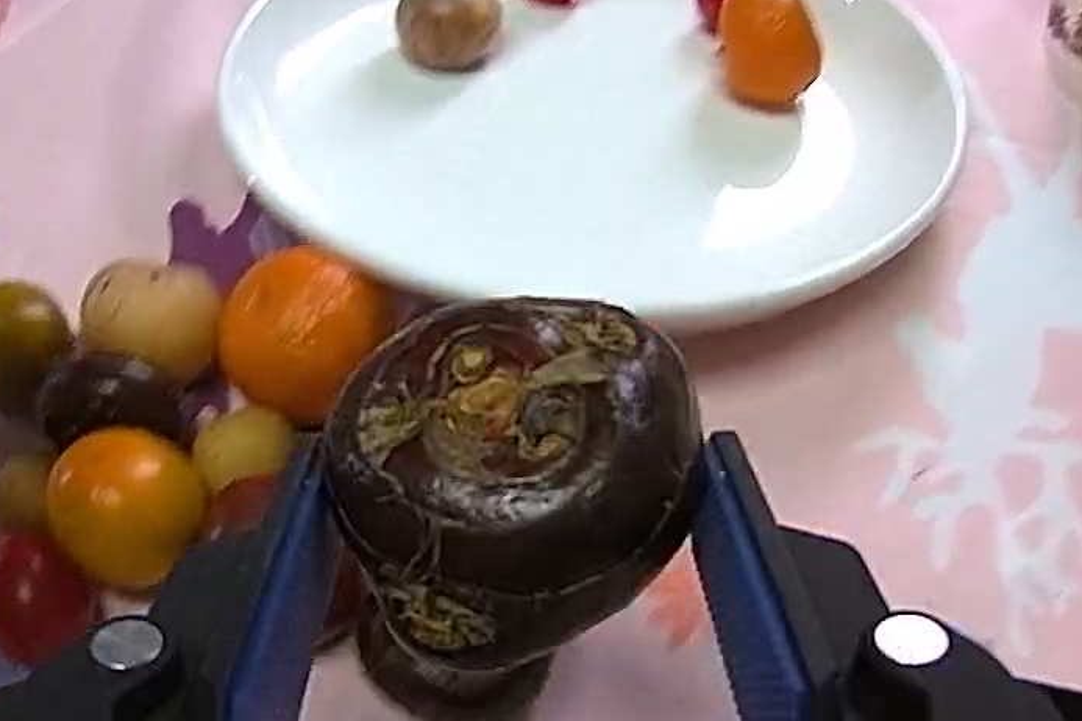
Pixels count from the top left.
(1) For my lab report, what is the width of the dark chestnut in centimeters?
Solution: 4.2 cm
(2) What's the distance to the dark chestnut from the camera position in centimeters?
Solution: 10.4 cm
